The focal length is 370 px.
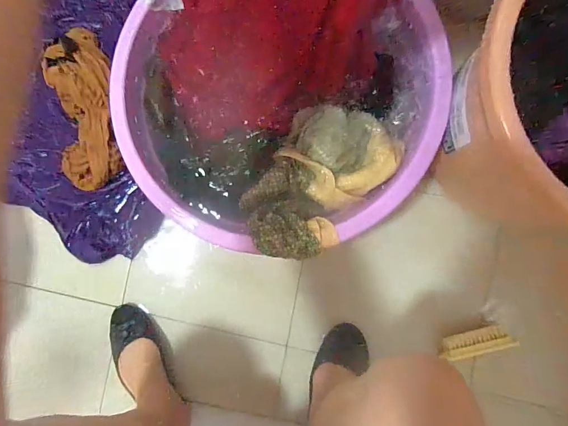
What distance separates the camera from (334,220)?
48.1 centimetres

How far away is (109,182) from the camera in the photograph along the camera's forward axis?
60.3 cm

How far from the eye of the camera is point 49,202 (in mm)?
605

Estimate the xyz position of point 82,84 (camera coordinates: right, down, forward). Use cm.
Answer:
(-32.6, -20.9, 57.0)

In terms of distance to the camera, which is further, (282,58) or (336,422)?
(336,422)

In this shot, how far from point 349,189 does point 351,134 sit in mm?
72

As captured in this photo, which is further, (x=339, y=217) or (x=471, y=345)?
(x=471, y=345)

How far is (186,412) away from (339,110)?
1.701ft

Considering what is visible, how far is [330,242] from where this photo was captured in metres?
0.467

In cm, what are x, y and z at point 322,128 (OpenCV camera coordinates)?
(4.9, -10.9, 48.4)

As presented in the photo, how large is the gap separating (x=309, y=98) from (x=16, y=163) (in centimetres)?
50.4

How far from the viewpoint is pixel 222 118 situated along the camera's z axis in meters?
0.495

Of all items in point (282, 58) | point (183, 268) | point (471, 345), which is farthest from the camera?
point (183, 268)

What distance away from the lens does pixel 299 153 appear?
0.482 m

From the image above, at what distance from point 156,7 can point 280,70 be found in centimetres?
19.7

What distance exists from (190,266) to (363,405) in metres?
0.360

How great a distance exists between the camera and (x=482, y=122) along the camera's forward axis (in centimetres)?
58.1

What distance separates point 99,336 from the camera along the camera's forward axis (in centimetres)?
59.8

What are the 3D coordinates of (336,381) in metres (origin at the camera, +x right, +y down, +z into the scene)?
(0.082, 0.265, 0.593)

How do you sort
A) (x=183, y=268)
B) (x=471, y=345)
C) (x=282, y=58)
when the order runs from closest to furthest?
(x=282, y=58) < (x=471, y=345) < (x=183, y=268)

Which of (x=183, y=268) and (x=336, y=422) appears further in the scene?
(x=183, y=268)

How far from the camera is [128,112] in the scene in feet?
1.565

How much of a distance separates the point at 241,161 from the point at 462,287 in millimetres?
411
